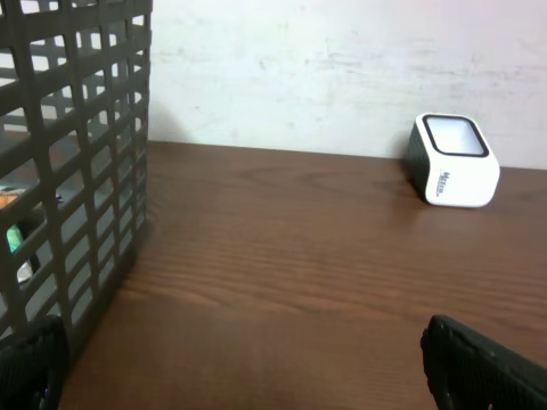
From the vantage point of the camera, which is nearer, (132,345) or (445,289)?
(132,345)

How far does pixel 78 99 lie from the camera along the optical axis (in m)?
0.182

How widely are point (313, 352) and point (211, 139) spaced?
41.1 cm

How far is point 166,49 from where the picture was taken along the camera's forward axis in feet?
1.758

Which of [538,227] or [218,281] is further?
[538,227]

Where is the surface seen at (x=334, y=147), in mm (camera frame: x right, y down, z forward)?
(98, -94, 615)

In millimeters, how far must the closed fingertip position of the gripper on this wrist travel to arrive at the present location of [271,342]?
211

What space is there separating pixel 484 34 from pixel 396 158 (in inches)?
8.05

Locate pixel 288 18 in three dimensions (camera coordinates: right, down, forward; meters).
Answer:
(0.020, -0.259, 0.516)

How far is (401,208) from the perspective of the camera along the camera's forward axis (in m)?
0.486

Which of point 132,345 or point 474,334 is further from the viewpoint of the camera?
point 132,345

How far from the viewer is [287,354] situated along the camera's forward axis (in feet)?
0.930

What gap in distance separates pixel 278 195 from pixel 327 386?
0.266 metres

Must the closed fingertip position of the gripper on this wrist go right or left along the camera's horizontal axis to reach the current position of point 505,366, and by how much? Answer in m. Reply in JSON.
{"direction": "right", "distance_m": 0.051}

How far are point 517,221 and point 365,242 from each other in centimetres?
21.7

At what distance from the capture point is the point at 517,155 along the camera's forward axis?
62.5 cm

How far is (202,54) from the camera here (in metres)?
0.539

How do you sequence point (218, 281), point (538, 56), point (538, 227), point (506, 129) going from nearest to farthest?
1. point (218, 281)
2. point (538, 227)
3. point (538, 56)
4. point (506, 129)

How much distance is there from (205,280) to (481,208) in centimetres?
37.8

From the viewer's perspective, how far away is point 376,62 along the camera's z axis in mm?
547

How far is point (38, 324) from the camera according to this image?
0.083 metres

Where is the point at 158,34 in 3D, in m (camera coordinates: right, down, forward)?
(-0.168, -0.249, 0.527)

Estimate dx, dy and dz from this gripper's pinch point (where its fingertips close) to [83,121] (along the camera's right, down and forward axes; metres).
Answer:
(-0.094, -0.079, 0.097)

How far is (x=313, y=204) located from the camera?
1.570ft

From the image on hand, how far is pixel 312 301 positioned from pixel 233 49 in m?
0.384

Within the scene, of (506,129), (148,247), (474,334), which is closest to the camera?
(474,334)

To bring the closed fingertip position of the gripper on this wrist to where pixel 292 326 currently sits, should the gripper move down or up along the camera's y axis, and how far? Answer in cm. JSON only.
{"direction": "down", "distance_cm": 6.6}
